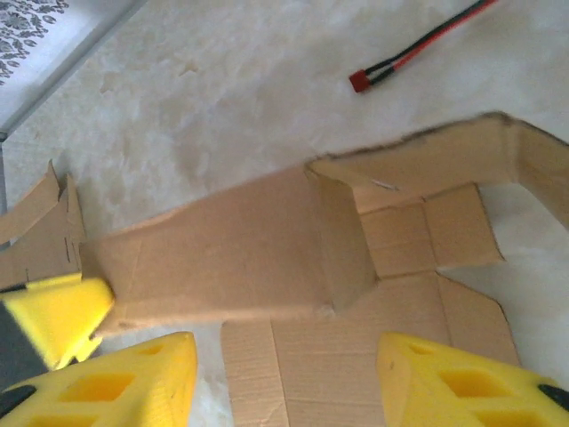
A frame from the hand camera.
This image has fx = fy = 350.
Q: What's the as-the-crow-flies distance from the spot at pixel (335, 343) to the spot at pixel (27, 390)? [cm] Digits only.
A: 23.2
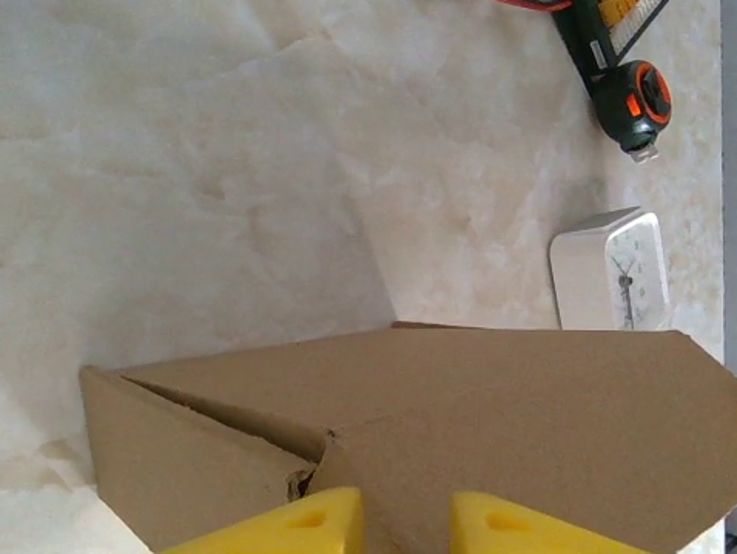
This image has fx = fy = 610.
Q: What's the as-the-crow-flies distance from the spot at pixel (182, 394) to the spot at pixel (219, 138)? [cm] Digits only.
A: 12.6
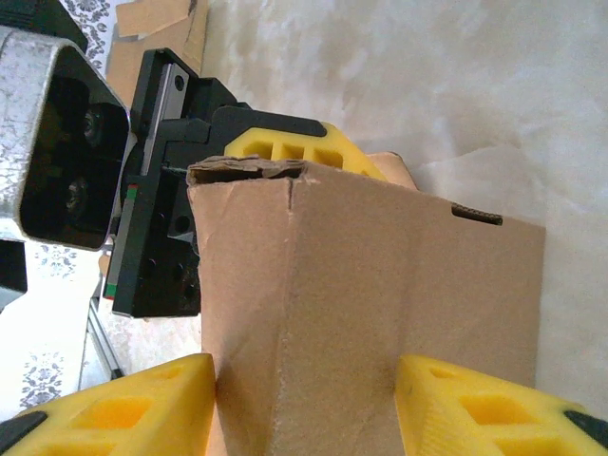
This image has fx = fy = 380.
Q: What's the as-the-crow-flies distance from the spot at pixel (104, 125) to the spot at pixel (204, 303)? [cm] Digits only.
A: 5.7
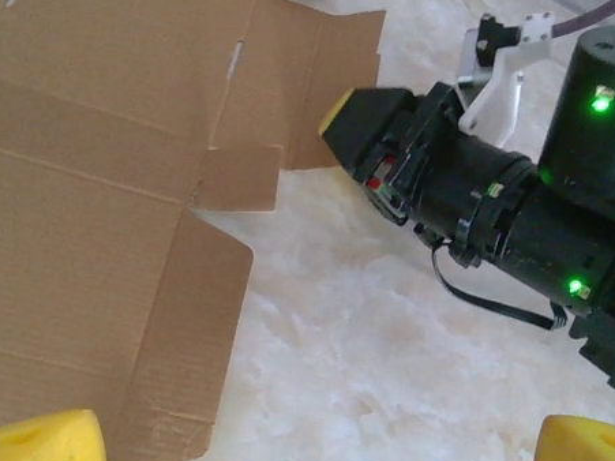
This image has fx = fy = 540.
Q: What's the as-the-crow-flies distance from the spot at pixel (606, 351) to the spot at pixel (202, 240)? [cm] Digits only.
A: 21.9
